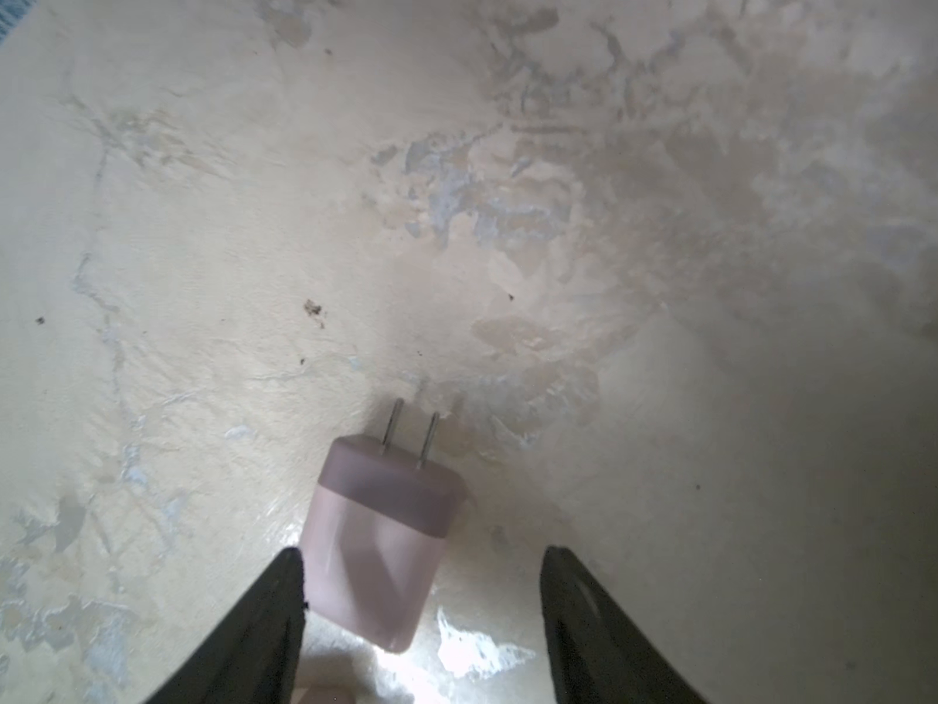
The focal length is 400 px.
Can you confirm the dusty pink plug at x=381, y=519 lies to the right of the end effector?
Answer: No.
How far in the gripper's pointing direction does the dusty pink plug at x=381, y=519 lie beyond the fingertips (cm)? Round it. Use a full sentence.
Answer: To be level with the dusty pink plug at x=381, y=519, the gripper must still advance 2 cm.
